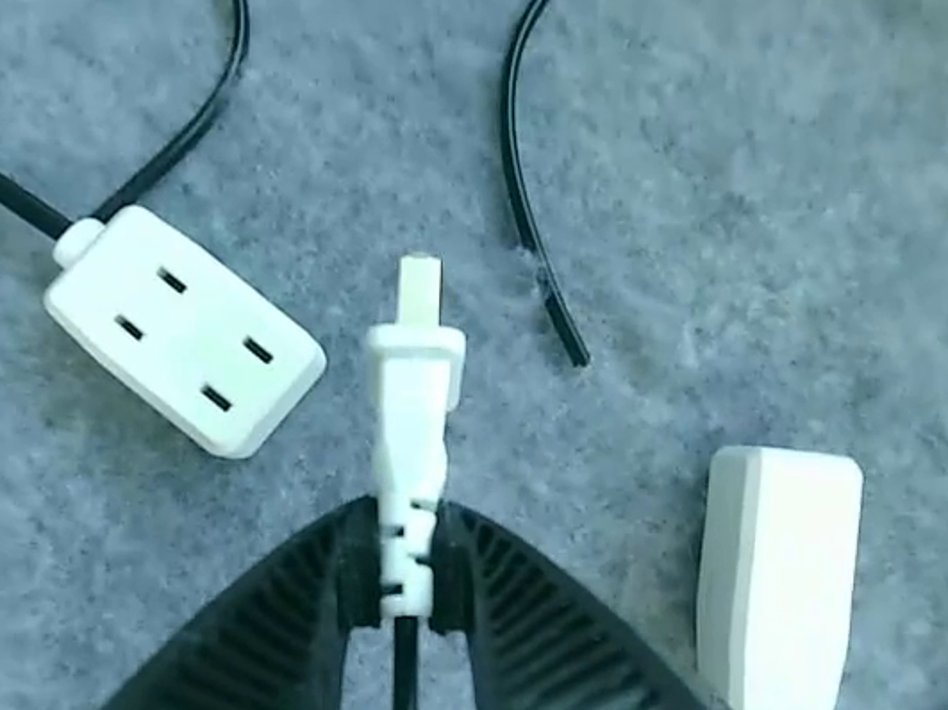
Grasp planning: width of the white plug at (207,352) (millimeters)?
29 millimeters
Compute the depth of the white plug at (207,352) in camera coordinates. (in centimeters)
15.5 centimeters
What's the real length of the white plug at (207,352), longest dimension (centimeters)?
5.8 centimeters
